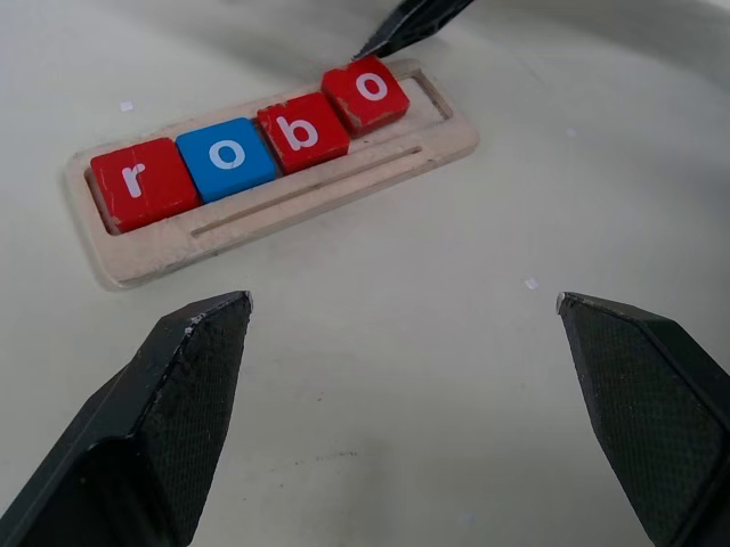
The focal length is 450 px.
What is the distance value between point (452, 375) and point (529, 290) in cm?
5.0

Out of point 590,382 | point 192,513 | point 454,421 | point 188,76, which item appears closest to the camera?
point 192,513

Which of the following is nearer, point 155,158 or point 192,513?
point 192,513

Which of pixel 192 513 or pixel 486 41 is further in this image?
pixel 486 41

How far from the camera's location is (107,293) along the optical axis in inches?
5.97

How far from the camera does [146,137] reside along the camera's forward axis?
178 mm

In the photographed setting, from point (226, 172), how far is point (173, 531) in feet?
0.441

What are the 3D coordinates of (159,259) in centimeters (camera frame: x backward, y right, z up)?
(-15.7, -7.2, 0.6)

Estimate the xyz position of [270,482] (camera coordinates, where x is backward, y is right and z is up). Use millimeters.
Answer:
(-132, -28, -61)

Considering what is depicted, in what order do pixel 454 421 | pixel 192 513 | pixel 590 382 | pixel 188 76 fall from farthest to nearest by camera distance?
pixel 188 76, pixel 454 421, pixel 590 382, pixel 192 513

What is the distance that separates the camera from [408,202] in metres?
0.184

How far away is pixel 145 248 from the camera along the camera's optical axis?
0.157 m

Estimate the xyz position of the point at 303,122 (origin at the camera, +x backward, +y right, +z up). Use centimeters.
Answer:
(-18.6, -2.5, 6.4)

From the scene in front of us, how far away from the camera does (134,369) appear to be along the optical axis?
0.065 meters

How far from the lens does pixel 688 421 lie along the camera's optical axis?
0.063m

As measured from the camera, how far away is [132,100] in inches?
7.30

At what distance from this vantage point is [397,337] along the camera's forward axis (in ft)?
0.521

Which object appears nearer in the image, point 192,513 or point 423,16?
point 192,513

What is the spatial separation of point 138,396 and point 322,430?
0.290 feet

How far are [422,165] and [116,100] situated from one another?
130mm

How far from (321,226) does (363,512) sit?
10.0 centimetres

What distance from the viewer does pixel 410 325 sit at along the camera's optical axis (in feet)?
0.531

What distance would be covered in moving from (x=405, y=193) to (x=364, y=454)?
0.102 m
